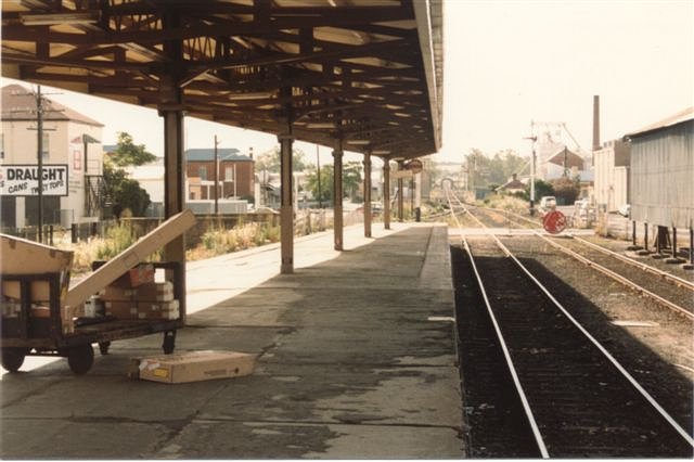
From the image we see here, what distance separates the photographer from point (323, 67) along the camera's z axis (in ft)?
64.2

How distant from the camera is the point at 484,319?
18.2 meters

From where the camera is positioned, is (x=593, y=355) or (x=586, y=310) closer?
(x=593, y=355)

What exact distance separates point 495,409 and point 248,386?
2.73m

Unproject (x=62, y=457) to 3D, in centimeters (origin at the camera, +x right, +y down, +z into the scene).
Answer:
(-207, 165, 684)

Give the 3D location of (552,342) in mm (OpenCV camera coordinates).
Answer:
(3304, 1787, 15102)

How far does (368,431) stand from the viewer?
7754 millimetres

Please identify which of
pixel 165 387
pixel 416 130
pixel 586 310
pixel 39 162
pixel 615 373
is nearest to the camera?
pixel 165 387

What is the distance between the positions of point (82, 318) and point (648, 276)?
715 inches

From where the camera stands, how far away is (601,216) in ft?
152

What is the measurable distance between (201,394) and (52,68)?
1190 cm

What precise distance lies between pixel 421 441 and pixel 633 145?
94.7ft

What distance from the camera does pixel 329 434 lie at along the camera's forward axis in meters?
7.62

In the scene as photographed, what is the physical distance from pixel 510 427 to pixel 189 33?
676cm

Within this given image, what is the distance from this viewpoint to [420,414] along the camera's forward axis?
834 cm

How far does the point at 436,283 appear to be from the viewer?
67.2ft

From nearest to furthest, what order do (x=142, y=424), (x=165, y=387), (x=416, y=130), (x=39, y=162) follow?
(x=142, y=424) → (x=165, y=387) → (x=39, y=162) → (x=416, y=130)

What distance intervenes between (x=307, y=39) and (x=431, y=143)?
31.4 meters

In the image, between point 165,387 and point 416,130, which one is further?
point 416,130

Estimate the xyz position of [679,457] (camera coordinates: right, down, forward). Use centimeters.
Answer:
(289, 196, 816)

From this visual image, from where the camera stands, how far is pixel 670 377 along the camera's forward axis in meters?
12.0

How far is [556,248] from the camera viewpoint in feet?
122

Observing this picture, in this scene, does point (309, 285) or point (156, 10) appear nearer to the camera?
point (156, 10)
